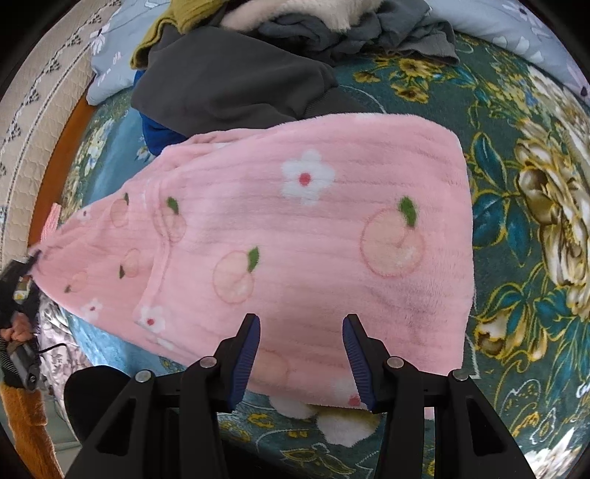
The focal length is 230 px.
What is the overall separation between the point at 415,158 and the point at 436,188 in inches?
0.91

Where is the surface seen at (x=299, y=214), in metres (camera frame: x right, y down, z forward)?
(0.001, -0.028, 0.145)

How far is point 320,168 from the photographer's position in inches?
5.30

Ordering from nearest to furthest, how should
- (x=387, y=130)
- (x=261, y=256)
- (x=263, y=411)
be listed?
(x=387, y=130) → (x=261, y=256) → (x=263, y=411)

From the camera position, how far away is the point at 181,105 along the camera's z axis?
0.187 m

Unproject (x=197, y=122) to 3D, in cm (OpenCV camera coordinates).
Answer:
(-11.6, -15.6, 20.9)

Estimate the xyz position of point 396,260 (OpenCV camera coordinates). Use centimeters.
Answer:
(5.9, 0.2, 12.7)

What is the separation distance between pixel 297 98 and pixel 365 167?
118 millimetres

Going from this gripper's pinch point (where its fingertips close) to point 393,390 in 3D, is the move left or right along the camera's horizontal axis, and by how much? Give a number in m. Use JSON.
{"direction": "right", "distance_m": 0.031}

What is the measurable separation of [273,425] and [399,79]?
1.299 feet

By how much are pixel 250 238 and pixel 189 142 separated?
0.137 meters

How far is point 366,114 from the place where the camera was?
0.121 metres

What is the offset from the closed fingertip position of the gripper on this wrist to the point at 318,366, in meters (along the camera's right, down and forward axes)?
(0.012, 0.035, 0.006)

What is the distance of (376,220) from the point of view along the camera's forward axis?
0.428ft

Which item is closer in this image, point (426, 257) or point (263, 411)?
point (426, 257)

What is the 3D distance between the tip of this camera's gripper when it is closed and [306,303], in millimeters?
16

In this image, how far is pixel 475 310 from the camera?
13.8 centimetres

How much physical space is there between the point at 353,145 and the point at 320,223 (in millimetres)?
54

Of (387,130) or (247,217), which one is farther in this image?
(247,217)

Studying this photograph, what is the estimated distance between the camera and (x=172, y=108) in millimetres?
191

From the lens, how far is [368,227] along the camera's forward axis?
0.435 ft

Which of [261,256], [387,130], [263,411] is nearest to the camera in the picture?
[387,130]

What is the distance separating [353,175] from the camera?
0.427 ft

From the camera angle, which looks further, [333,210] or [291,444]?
[291,444]

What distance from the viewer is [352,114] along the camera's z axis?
0.403ft

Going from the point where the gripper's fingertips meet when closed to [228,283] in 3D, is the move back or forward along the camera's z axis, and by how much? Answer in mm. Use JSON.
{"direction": "forward", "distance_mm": 34}

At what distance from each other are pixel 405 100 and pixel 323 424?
329 millimetres
